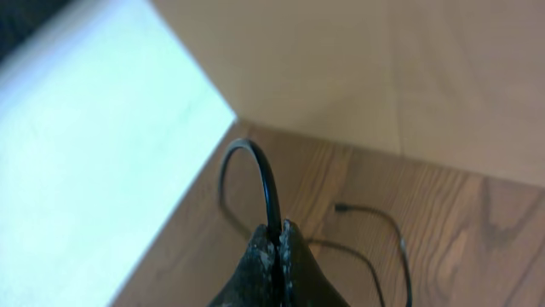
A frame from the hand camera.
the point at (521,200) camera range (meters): 0.371
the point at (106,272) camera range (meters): 0.542
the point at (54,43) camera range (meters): 0.417
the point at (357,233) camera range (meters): 0.440
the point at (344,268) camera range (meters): 0.420
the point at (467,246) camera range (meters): 0.370
